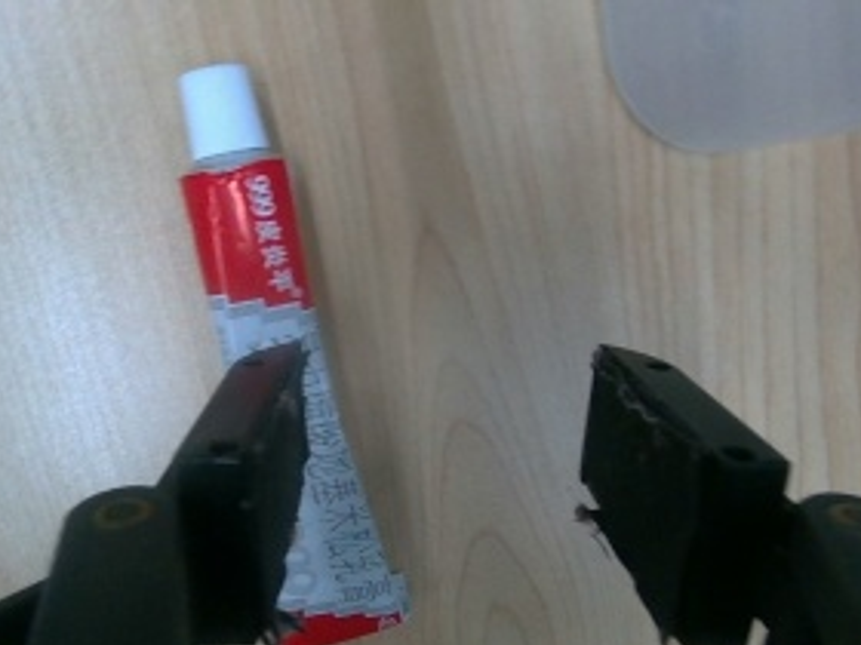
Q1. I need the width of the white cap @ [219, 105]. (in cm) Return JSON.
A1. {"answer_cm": 1.4}

